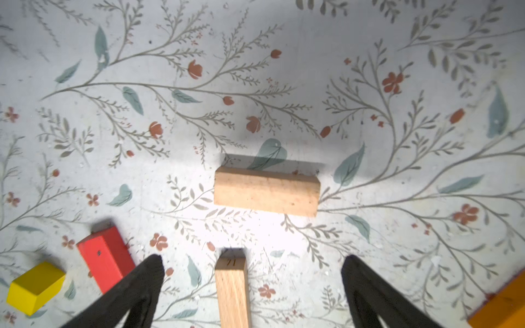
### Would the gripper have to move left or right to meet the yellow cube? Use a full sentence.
From the hand's current position, the yellow cube is to the left.

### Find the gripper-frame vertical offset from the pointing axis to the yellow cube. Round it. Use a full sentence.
In the tool frame, the up-or-down offset from the tool line to the yellow cube is 9 centimeters down.

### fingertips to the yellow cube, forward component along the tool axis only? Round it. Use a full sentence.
Only counting the approach direction, the yellow cube is forward of the fingertip plane by 4 centimeters.

